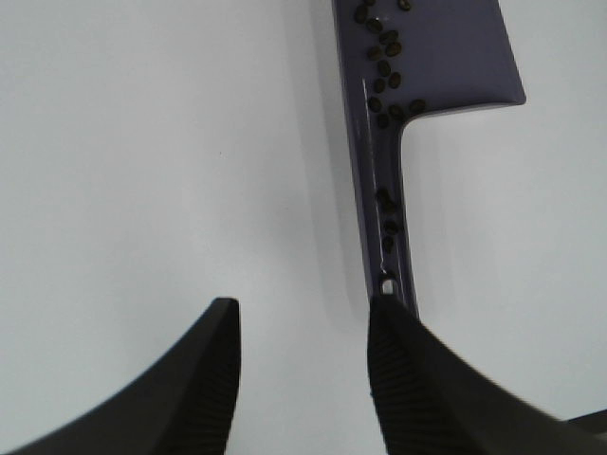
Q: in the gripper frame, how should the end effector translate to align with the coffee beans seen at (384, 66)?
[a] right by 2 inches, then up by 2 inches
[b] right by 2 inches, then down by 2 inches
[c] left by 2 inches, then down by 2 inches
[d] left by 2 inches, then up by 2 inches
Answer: [a] right by 2 inches, then up by 2 inches
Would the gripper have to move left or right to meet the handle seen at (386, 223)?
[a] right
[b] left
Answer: [a] right
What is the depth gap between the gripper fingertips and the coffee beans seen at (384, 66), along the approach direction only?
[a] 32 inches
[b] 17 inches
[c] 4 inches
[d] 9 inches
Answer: [d] 9 inches
